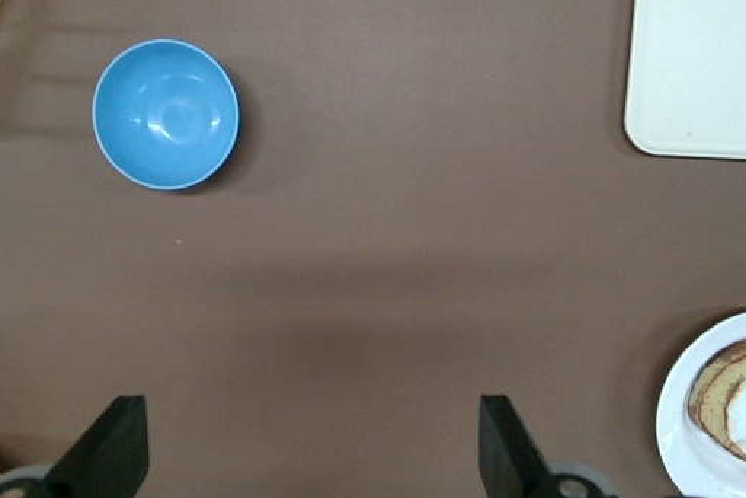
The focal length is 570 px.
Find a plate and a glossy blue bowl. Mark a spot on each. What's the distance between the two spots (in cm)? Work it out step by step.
Plate: at (698, 462), depth ≈ 54.0 cm
Glossy blue bowl: at (167, 114), depth ≈ 54.9 cm
Difference across the image ≈ 61.6 cm
Depth difference = 54.9 − 54.0 = 0.9 cm
Straight-line distance = √(difference across the image² + depth difference²) = √(61.6² + 0.9²) = 61.6 cm
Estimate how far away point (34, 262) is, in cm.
57.4
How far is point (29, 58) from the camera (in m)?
0.557
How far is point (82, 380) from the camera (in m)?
0.582
